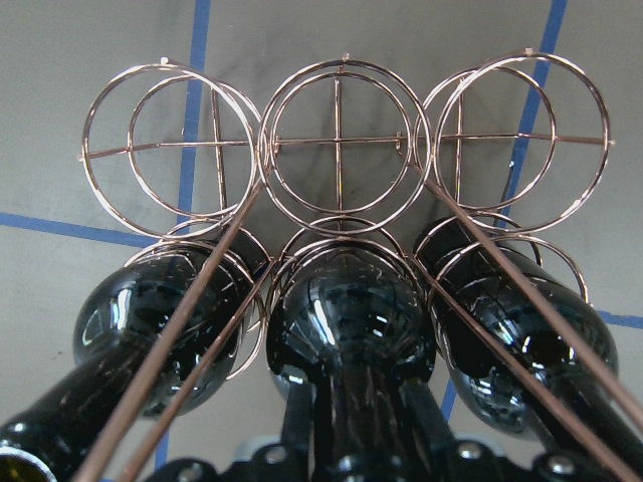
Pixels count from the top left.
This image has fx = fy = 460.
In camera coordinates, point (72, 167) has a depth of 344 mm.
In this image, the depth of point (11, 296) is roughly 373 mm.
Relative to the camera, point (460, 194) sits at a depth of 344 mm.
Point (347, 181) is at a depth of 343 mm.
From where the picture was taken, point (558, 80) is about 324 mm away.
